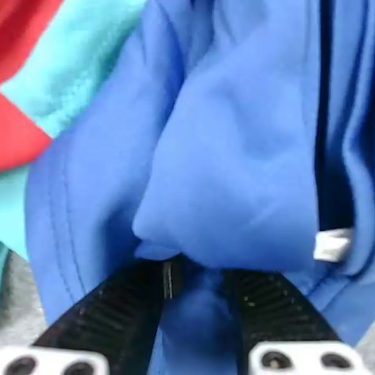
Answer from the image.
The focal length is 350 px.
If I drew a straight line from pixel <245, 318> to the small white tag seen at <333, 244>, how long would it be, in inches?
About 1.8 in, straight-line.

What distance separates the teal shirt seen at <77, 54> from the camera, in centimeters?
Looks like 11.5 cm.

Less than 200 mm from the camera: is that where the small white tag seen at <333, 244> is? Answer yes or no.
Yes.

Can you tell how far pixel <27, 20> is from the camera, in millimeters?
I'd say 115 mm.

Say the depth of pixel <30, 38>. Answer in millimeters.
About 116 mm.

